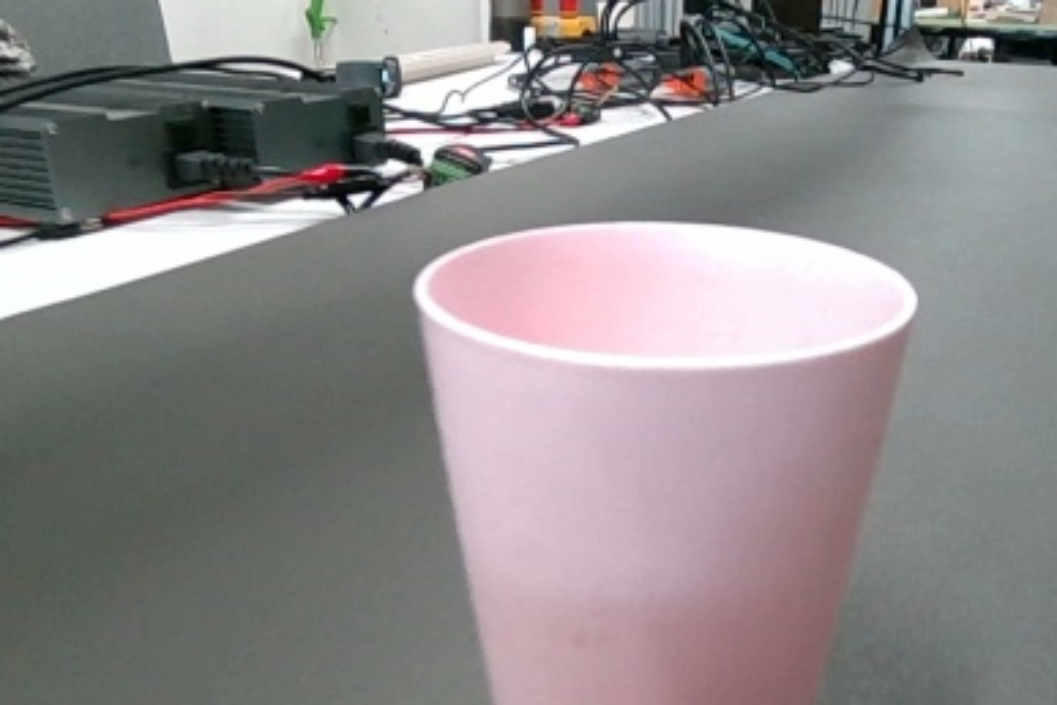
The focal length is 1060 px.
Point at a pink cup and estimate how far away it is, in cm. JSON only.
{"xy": [662, 394], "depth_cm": 12.9}
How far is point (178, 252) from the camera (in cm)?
52.7
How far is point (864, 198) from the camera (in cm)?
64.3
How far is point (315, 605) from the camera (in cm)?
22.6
